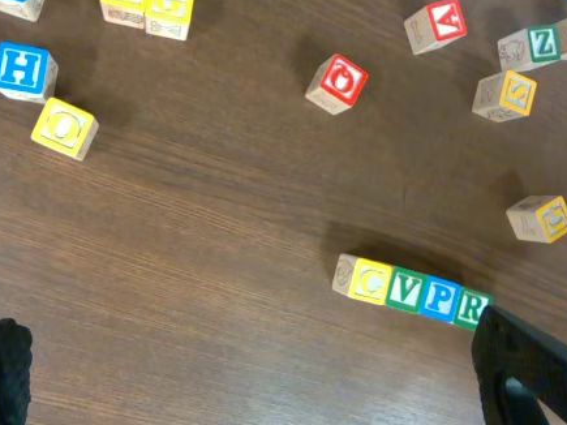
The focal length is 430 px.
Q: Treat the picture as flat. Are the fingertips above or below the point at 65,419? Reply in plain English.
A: In the picture, the fingertips are above the point at 65,419.
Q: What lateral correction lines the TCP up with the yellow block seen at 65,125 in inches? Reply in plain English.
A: Close to 4.4 in left.
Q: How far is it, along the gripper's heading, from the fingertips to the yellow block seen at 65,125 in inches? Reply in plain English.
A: Approx. 7.6 in.
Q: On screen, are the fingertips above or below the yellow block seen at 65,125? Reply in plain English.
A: The fingertips appear below the yellow block seen at 65,125 in the photo.
